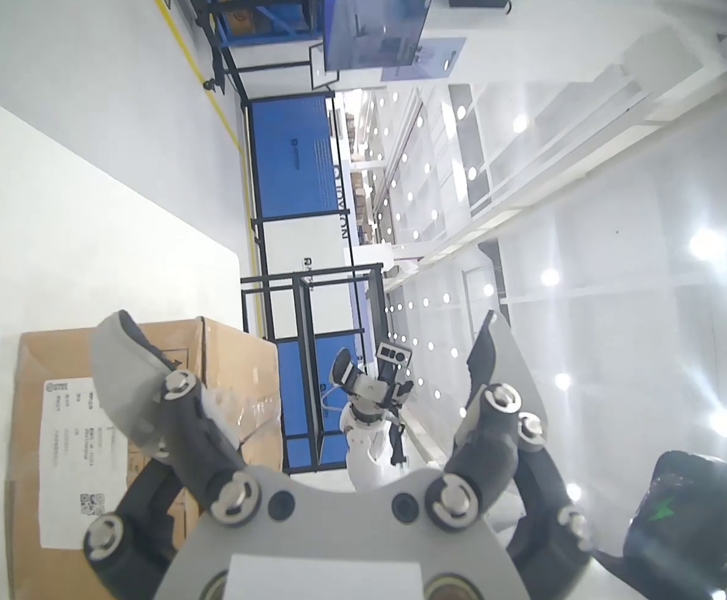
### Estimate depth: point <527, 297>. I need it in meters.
about 4.89 m

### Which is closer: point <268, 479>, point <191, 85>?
point <268, 479>

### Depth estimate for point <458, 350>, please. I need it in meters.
about 5.93 m

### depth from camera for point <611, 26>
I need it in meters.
about 2.70 m

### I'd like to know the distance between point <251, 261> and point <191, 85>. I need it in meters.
about 1.65 m

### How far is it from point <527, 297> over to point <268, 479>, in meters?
about 5.54 m

